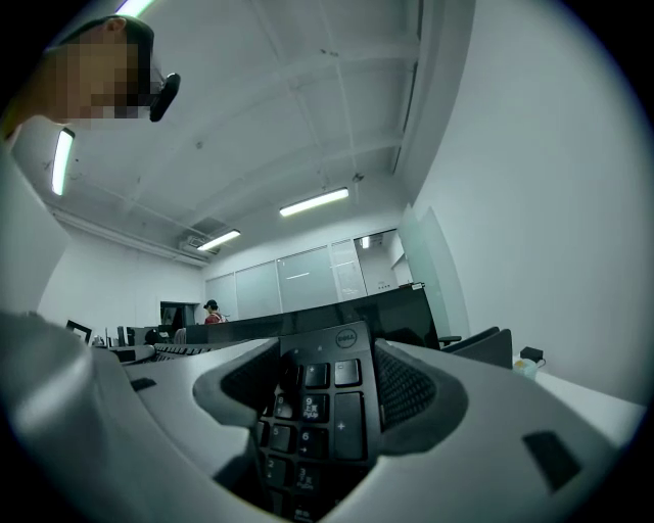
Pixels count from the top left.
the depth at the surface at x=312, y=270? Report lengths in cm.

297.6 cm

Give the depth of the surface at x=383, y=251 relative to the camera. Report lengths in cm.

301.5 cm

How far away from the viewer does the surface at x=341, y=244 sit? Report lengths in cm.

294.9 cm

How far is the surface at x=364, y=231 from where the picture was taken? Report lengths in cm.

288.4 cm

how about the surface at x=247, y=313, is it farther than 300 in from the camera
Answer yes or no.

no

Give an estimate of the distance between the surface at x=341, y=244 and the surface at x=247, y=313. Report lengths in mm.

2475 mm

